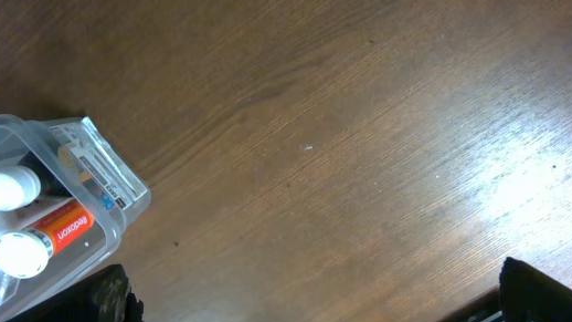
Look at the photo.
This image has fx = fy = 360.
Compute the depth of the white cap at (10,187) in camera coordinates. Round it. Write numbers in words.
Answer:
twenty-five centimetres
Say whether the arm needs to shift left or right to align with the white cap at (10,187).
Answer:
left
